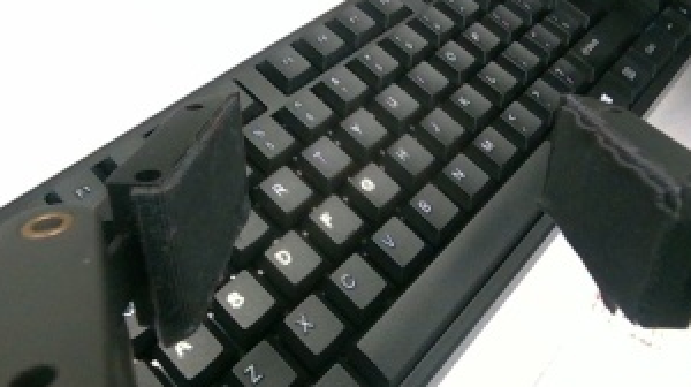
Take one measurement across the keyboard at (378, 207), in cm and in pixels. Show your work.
Real size ≈ 13.1 cm
Endpoints: (278, 42), (459, 342)
Apparent size = √((459 - 278)² + (342 - 42)²) = 350 px
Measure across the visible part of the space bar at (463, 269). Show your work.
Real size ≈ 1.5 cm
Endpoints: (444, 252), (480, 285)
Apparent size = √((480 - 444)² + (285 - 252)²) = 49 px
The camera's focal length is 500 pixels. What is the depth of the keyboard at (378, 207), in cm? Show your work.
Depth = focal length · real size / apparent size = 500 · 13.1 / 350 = 18.7 cm
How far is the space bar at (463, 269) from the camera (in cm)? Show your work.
Depth = focal length · real size / apparent size = 500 · 1.5 / 49 = 15.3 cm
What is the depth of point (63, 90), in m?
0.20
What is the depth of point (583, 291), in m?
0.18
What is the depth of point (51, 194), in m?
0.15
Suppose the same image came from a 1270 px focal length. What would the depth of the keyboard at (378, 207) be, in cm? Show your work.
Depth = focal length · real size / apparent size = 1270 · 13.1 / 350 = 47.5 cm
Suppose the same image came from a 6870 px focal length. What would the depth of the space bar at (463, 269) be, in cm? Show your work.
Depth = focal length · real size / apparent size = 6870 · 1.5 / 49 = 210.3 cm
